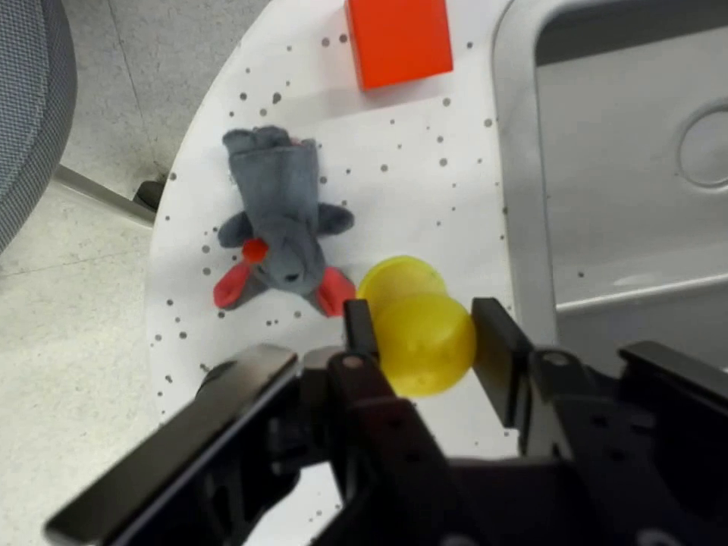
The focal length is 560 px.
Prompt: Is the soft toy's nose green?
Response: No, the soft toy's nose is red.

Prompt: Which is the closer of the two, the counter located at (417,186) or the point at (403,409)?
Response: point at (403,409)

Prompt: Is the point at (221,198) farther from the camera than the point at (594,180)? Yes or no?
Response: no

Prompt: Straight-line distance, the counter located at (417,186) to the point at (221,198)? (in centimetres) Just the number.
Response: 7.6

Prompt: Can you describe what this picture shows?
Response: A black gripper is at a yellow object on a speckled white surface, with a grey plush mouse, a red block and a grey tray nearby.

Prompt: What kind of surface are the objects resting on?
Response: They are on a white tabletop with dark speckles and a curved edge.

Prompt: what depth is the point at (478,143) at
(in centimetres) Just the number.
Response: 21.1

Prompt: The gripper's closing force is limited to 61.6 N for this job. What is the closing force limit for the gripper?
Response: The closing force limit is 61.6 N.

